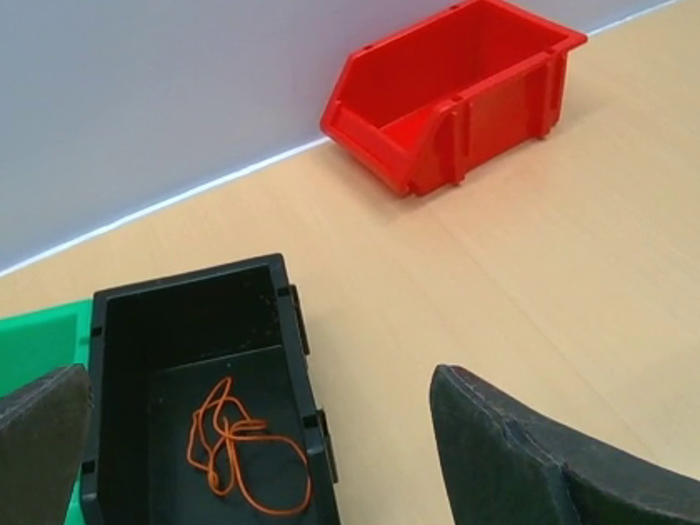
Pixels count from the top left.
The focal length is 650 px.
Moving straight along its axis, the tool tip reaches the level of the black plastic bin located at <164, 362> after 7 inches.
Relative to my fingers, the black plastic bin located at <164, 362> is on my left.
